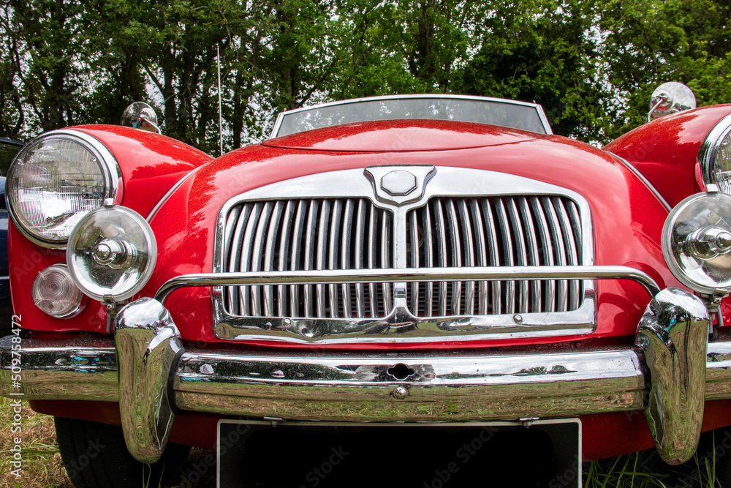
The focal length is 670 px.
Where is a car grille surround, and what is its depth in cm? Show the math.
Location: (403, 245)
Edge pixels: (216, 263), (591, 254)
Span in the image = √((591 - 216)² + (263 - 254)²) = 375 px
Physical span ≈ 56.2 cm
Depth = focal length × physical span / span in the image = 670 × 56.2 / 375 = 100.4 cm
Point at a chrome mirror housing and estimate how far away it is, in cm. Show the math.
Location: (670, 99)
Edge pixels: (647, 114), (692, 91)
Span in the image = √((692 - 647)² + (114 - 91)²) = 51 px
Physical span ≈ 12.4 cm
Depth = focal length × physical span / span in the image = 670 × 12.4 / 51 = 162.9 cm
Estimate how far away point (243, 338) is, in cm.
98.8
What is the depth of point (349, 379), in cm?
90.0
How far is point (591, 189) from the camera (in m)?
1.047
